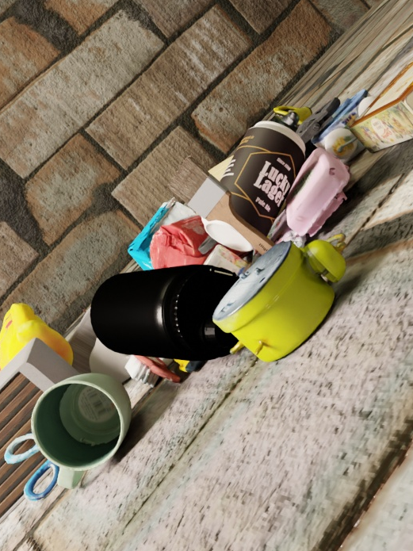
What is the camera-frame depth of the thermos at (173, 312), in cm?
67.8
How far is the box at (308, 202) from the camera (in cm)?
77.8
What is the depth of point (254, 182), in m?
0.738
